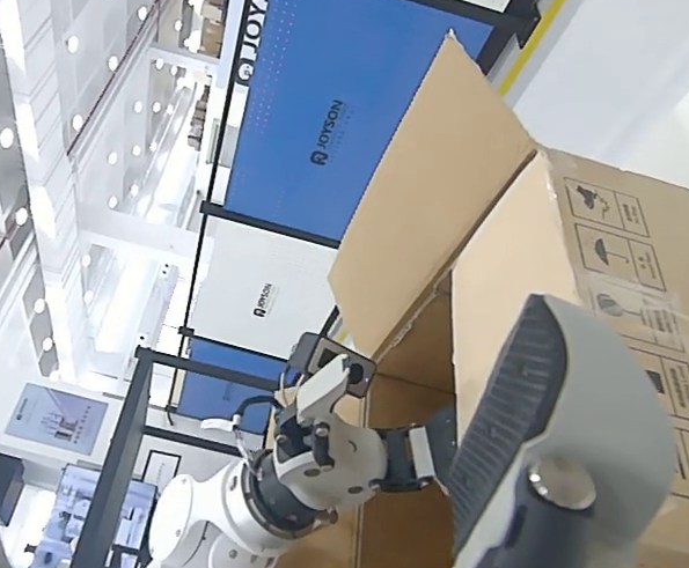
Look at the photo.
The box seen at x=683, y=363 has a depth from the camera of 278mm.
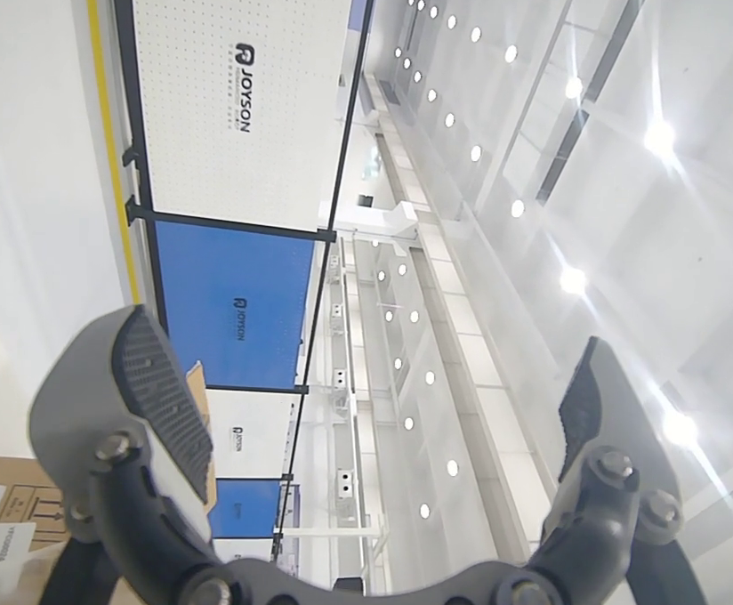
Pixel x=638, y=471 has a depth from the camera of 79mm.
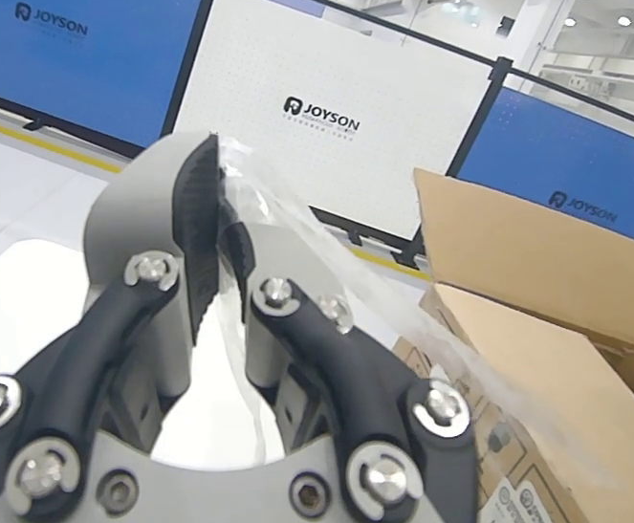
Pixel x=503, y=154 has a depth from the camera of 2501mm.
